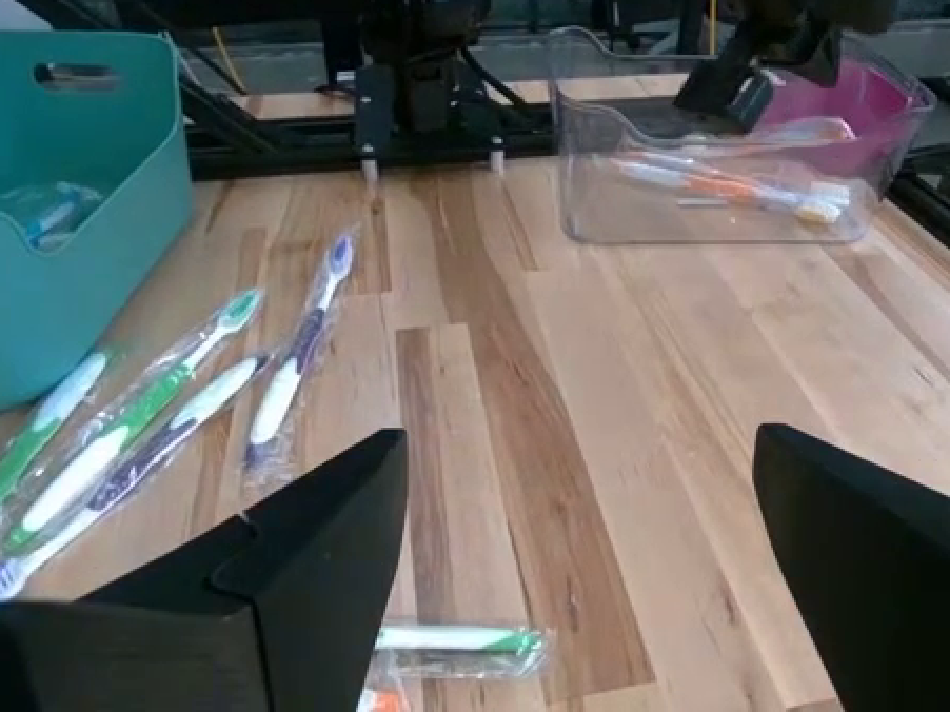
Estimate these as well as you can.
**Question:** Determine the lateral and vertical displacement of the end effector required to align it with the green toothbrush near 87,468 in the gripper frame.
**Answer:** 22.0 centimetres left, then 11.7 centimetres down

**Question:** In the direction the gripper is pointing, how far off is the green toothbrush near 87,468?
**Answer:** 18.0 centimetres

